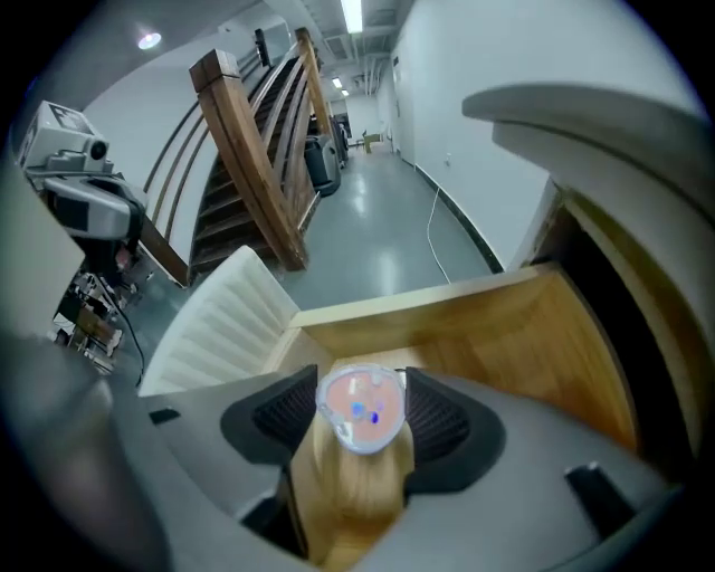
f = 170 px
The z-distance from the camera to the wooden staircase located at (251, 169) is 0.607 m.
In camera coordinates, the spot at (215, 323) has a depth of 0.081 m.
In this image, the depth of the spot at (238, 254) is roughly 0.096 m.
The z-distance from the camera to the spot at (463, 151) is 0.933 m.
The distance between the camera and the spot at (446, 283) comes out to 0.893 m.
Judging by eye, the spot at (236, 194) is 1.303 m from the camera.
